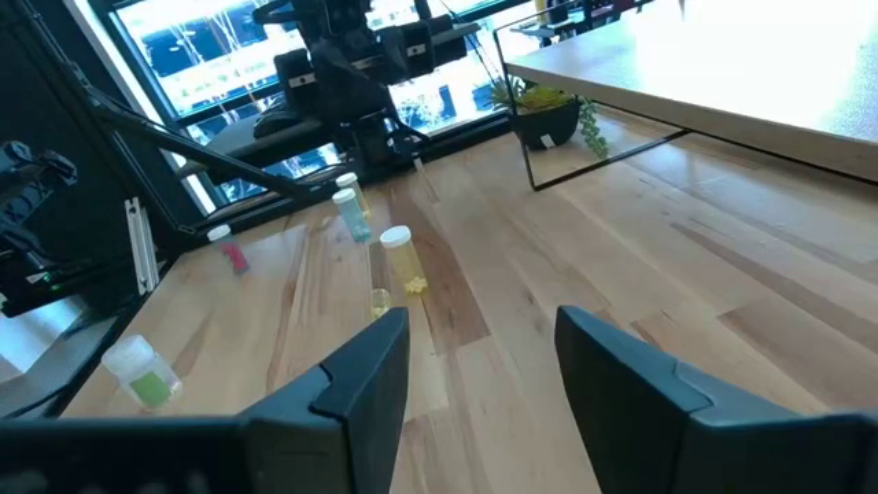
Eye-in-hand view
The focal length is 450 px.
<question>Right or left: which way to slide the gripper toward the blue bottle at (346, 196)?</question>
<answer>Left</answer>
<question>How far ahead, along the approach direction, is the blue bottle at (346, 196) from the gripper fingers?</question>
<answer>Approx. 0.42m</answer>
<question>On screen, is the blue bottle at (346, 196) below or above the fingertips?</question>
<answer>Above</answer>
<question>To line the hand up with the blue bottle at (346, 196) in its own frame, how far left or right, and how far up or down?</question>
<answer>0.13m left / 0.07m down</answer>
